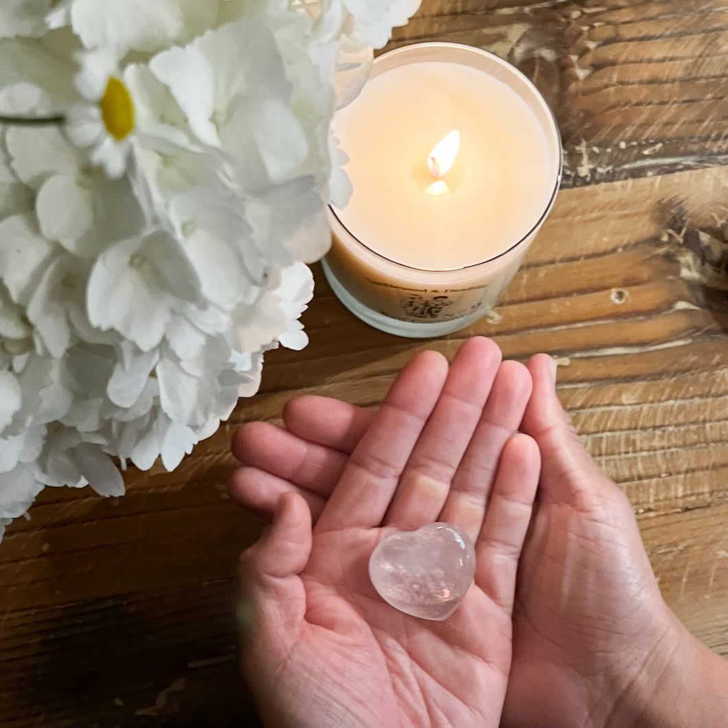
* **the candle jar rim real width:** 8.0 cm
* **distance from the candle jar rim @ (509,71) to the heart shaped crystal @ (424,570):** 18.2 cm
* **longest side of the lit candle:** 10.7 cm
